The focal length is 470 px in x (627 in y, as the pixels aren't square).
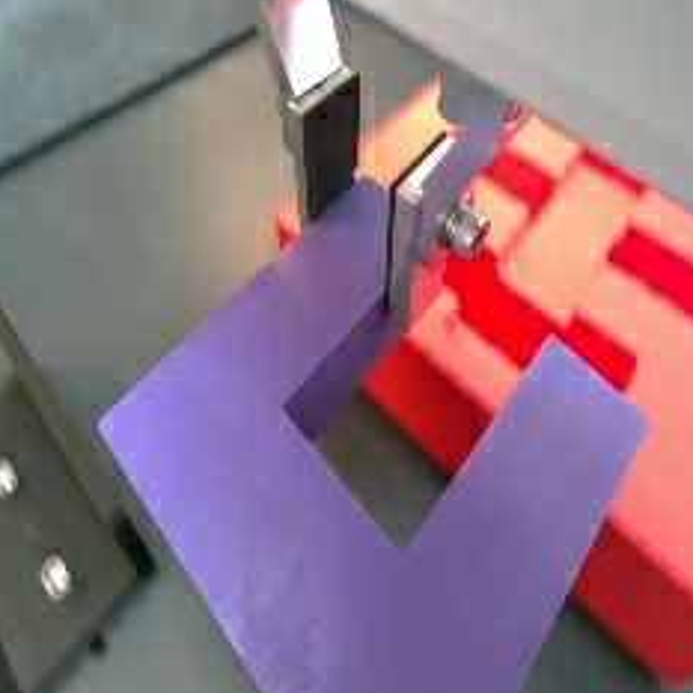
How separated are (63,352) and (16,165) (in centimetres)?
15.2

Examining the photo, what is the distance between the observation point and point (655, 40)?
0.06 meters

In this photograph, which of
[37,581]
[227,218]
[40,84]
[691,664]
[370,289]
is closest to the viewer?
[370,289]

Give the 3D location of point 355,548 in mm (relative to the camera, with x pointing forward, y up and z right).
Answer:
(108, -35, 2)

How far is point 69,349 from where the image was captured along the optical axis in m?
0.26

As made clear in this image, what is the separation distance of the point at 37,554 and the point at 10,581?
0.038 feet

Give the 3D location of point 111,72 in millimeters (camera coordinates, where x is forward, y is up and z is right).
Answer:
(370, 165, -188)

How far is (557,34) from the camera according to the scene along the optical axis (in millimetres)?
62

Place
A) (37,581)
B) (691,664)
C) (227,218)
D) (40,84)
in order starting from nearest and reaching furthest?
(691,664)
(37,581)
(227,218)
(40,84)

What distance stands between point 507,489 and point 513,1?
82 millimetres

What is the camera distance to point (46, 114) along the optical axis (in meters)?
0.34

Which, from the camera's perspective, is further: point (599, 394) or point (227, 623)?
point (599, 394)

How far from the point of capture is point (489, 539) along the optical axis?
0.11 meters

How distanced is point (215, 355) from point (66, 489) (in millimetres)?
134

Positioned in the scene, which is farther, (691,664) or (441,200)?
(691,664)

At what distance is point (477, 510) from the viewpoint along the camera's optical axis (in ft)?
0.37

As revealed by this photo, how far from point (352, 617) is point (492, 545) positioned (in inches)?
1.38

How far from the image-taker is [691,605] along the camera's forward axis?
0.517ft

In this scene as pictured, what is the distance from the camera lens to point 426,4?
7.4 cm

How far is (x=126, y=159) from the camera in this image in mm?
346

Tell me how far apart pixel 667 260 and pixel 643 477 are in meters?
0.11

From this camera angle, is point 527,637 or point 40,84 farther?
point 40,84

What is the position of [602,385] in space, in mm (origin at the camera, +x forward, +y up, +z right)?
(131, -8, 72)
